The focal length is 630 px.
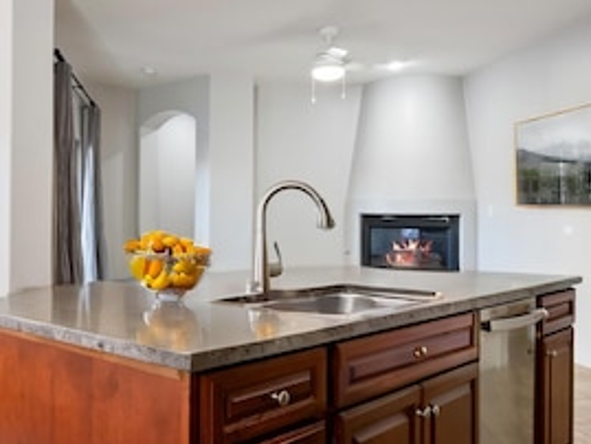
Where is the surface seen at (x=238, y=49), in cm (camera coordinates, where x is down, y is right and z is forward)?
(-156, -55, 573)

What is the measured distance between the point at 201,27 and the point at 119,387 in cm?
416

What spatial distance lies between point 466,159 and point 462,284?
479cm

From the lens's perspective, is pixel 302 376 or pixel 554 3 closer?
pixel 302 376

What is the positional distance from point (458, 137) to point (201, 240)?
2.90 meters

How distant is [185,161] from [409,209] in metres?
3.60

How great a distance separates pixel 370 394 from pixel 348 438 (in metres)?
0.14

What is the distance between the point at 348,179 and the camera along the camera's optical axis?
768cm

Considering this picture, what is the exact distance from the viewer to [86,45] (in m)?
5.29

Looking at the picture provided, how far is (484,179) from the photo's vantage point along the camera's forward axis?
7006 millimetres

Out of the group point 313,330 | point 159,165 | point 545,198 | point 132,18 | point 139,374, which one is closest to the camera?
point 139,374

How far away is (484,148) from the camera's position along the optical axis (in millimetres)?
7016

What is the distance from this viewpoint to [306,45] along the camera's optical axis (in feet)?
18.9

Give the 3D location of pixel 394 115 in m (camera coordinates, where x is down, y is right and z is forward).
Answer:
(-1.16, 0.98, 7.29)

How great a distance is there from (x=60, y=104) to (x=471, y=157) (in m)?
4.50

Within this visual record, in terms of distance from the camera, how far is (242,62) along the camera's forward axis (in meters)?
6.26

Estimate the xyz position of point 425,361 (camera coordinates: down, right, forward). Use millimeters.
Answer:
(399, 344, 1958)

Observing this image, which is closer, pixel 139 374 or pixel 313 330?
pixel 139 374

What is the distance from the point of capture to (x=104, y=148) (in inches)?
282

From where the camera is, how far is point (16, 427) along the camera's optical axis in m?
1.49

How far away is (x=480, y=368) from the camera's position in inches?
89.9

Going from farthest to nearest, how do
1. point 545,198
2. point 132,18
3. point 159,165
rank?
point 159,165 > point 545,198 > point 132,18

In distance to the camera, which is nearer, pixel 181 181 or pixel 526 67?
pixel 526 67
